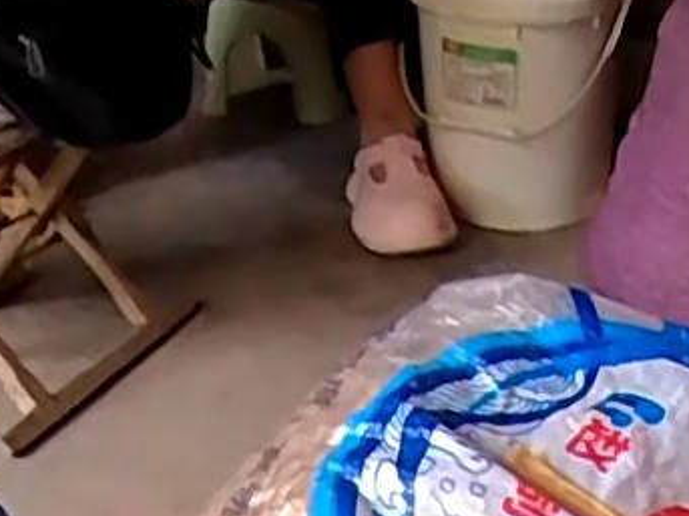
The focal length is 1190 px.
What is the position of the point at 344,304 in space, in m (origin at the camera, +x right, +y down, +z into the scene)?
(0.001, 0.056, 1.456)

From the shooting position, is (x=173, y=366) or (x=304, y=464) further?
(x=173, y=366)

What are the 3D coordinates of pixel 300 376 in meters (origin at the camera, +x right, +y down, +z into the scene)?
(-0.045, 0.124, 1.264)

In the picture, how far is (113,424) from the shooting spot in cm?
121.9

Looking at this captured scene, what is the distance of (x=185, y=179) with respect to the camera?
1700 mm

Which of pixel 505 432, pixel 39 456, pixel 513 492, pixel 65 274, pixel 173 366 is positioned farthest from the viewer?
pixel 65 274

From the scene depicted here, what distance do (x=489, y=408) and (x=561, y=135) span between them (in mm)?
735

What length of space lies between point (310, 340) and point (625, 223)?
0.381m

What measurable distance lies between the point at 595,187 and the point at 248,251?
0.452 metres

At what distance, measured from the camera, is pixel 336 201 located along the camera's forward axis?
5.209 feet

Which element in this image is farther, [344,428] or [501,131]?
[501,131]

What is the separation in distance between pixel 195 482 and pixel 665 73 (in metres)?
0.641

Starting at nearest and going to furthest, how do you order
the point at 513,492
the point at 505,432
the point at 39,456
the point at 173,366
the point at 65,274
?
the point at 513,492 < the point at 505,432 < the point at 39,456 < the point at 173,366 < the point at 65,274

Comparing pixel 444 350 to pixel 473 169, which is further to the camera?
pixel 473 169

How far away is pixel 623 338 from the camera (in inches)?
33.09

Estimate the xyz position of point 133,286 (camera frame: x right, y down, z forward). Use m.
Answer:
(-0.235, 0.031, 1.387)

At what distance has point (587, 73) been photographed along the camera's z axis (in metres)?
1.419

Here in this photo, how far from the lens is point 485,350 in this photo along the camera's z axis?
836mm

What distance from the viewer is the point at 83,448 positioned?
1.192m

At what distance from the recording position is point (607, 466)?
76.4 cm

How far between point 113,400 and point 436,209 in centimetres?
46.5

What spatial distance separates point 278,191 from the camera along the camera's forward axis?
1647mm

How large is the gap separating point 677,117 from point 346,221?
1.821 ft
